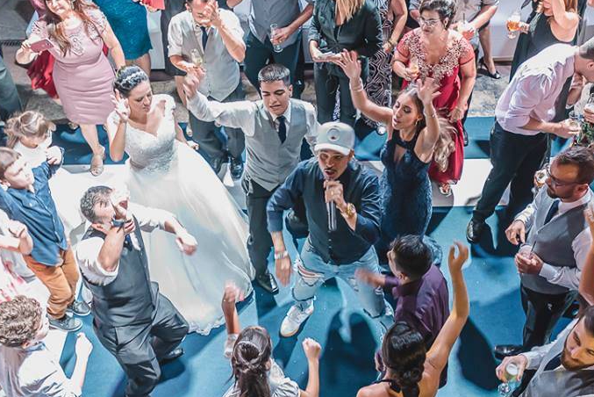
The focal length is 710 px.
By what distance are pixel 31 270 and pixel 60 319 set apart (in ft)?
1.13

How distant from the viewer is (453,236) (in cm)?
474

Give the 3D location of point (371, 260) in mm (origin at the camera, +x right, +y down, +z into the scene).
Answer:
(397, 329, 3756)

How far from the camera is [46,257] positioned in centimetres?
395

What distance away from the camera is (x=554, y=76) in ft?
12.3

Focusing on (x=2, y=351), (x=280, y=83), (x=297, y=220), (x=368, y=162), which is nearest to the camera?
(x=2, y=351)

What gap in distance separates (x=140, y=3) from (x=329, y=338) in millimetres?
3009

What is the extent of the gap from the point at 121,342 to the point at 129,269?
39cm

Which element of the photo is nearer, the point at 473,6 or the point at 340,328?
the point at 340,328

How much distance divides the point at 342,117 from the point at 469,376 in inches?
87.4

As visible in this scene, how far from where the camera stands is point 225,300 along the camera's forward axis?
287 centimetres

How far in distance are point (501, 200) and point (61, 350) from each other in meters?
3.05

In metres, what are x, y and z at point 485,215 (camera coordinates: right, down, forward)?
(1.23, 0.11, 4.58)

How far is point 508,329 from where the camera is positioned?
4096 mm

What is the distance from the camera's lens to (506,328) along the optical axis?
13.5ft

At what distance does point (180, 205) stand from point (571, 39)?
8.63 feet

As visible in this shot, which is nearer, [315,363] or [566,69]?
[315,363]

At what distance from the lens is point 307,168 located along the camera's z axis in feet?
11.3

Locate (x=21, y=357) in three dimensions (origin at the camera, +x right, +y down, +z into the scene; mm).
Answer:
(-1097, 635, 2876)

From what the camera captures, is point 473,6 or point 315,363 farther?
point 473,6

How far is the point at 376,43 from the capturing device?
4727 millimetres

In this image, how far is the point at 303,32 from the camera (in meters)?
6.11

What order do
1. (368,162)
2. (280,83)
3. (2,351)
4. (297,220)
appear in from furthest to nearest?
(368,162), (297,220), (280,83), (2,351)
